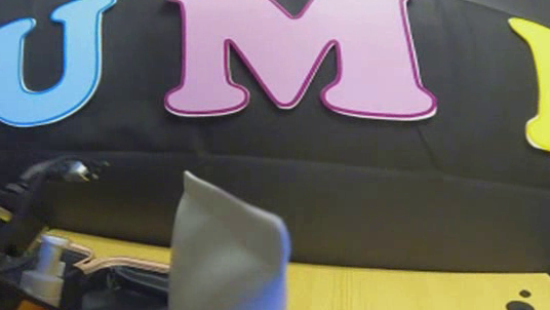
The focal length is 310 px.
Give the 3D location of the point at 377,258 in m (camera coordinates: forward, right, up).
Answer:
(0.514, 0.193, -0.197)

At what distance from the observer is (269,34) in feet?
1.395

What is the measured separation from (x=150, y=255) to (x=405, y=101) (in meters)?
0.560

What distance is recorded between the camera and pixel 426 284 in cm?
43.7

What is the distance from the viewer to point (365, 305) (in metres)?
0.386

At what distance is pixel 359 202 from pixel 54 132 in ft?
1.843

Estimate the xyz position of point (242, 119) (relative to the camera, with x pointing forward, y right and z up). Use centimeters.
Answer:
(46.9, -4.6, 6.2)

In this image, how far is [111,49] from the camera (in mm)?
438

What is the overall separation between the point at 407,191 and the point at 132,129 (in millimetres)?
465

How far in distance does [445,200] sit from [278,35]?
39.1 cm

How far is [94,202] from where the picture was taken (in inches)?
20.99

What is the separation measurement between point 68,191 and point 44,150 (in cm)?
11.5

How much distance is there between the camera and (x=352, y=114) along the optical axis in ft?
1.467

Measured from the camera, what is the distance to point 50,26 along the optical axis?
40.5cm

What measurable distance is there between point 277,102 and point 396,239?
32.5 cm

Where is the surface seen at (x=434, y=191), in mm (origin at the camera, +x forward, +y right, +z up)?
(461, 269, -47)

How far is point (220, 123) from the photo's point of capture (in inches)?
18.63

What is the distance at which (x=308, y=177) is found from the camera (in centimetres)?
48.6
